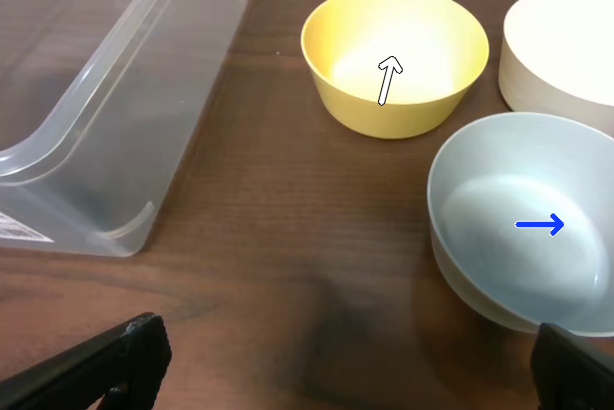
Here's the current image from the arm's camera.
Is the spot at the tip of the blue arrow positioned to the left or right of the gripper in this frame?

Right

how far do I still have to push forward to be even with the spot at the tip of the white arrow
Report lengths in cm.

24.6 centimeters

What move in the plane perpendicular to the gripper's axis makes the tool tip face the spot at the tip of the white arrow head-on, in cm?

Right: 3.5 centimeters; up: 5.5 centimeters

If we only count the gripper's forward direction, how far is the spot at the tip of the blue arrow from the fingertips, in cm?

12.7 centimeters

